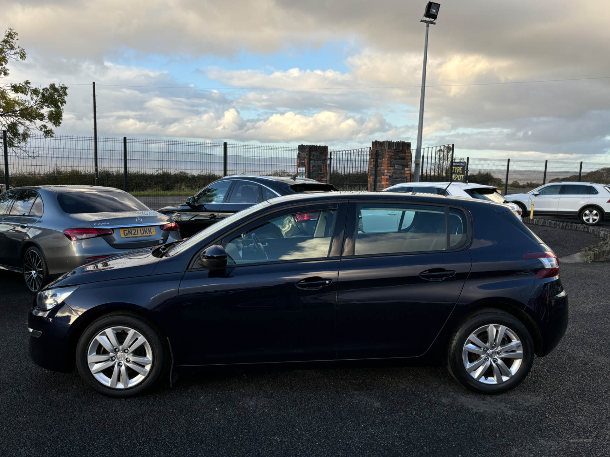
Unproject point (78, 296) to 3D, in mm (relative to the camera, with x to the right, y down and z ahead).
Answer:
(-1690, 508, 3357)

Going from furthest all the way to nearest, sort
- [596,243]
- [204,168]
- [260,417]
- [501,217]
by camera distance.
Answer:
[204,168] → [596,243] → [501,217] → [260,417]

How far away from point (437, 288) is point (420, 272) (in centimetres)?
17

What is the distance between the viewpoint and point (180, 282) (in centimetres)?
333

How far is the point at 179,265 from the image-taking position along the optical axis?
11.1 feet

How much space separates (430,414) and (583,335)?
8.63 ft

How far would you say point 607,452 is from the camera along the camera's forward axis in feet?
8.92

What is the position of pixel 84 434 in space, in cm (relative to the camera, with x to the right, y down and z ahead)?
(-140, 132, 287)

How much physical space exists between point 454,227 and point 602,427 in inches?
65.5

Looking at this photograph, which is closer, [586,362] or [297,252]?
[297,252]

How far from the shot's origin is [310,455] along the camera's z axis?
105 inches

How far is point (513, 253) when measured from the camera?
11.6 ft

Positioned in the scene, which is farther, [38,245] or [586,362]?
[38,245]

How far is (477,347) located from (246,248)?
6.31 feet

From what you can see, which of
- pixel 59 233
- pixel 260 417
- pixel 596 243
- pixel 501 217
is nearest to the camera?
pixel 260 417

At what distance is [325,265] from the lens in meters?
3.37

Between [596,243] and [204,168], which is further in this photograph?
[204,168]

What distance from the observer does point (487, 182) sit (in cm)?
2633

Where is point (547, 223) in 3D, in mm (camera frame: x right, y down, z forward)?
(8065, -164, 14953)

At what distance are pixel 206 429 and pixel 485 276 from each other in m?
2.29

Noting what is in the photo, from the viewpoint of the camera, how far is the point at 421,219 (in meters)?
3.59

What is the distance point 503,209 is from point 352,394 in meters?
1.96

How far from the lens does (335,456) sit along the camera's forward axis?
104 inches
